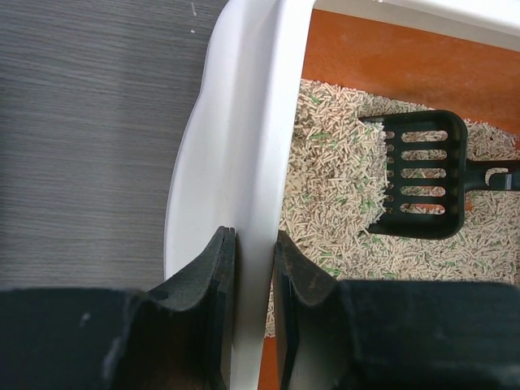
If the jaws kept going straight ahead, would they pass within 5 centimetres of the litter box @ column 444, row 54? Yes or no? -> no
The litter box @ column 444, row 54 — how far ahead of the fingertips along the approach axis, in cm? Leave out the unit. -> 11.0
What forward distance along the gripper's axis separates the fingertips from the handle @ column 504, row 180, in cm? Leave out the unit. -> 7.6
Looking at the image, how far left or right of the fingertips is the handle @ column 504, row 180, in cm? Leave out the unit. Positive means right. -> 18.5
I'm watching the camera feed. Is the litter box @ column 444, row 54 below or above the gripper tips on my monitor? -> above
